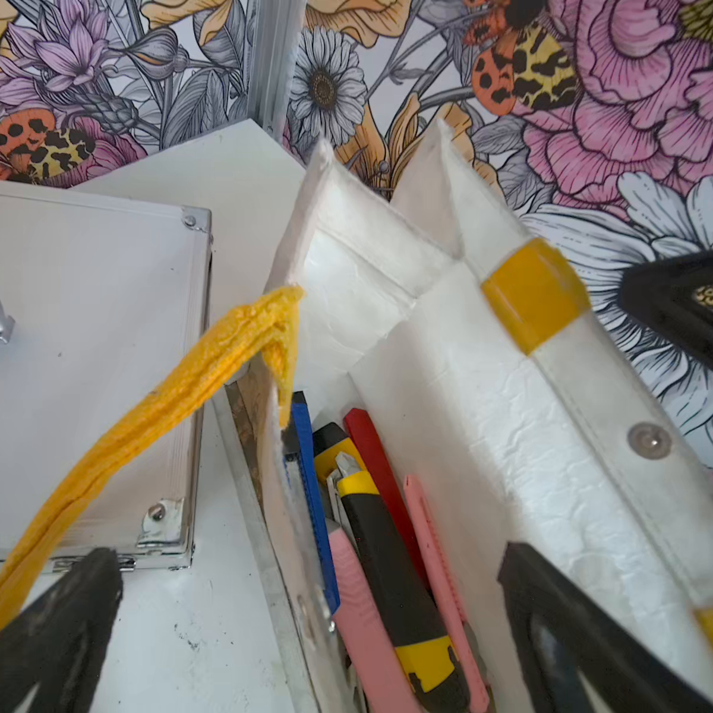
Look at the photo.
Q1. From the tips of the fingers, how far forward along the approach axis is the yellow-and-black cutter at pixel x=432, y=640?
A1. 85 mm

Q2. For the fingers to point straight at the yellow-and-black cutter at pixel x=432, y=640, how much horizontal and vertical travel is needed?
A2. Right 74 mm; down 182 mm

